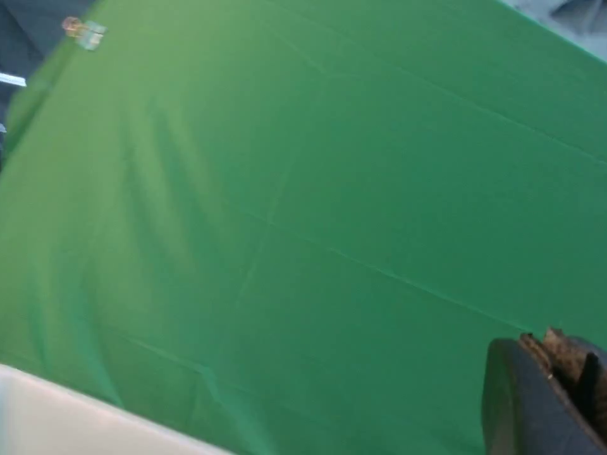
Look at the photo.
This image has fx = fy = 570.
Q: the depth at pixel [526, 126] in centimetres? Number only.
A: 54.2
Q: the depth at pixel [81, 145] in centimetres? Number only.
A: 46.7
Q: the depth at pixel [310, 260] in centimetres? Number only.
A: 47.9
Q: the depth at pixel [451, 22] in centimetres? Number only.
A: 54.6
